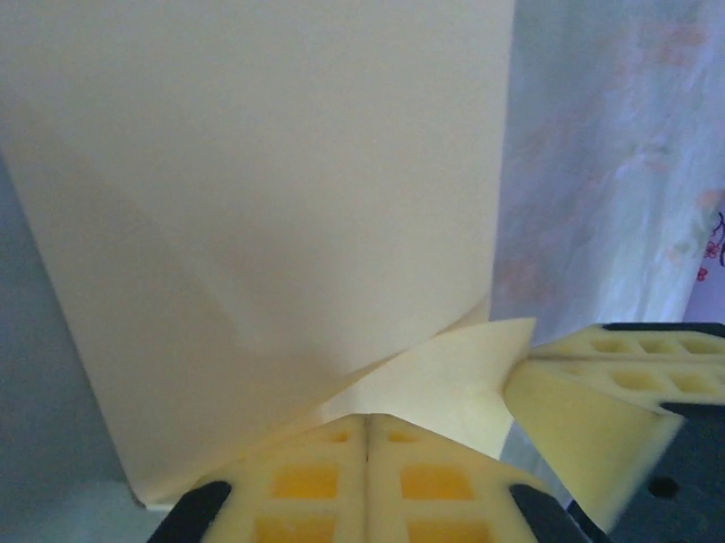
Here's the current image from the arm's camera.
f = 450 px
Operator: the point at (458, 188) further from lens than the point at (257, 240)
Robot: yes
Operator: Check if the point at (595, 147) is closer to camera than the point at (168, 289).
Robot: no
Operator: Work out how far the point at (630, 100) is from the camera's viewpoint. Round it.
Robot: 0.18 metres
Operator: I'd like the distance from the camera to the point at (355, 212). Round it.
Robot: 0.09 metres
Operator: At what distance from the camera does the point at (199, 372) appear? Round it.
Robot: 0.07 metres
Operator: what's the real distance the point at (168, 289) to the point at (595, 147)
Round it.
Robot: 0.16 metres
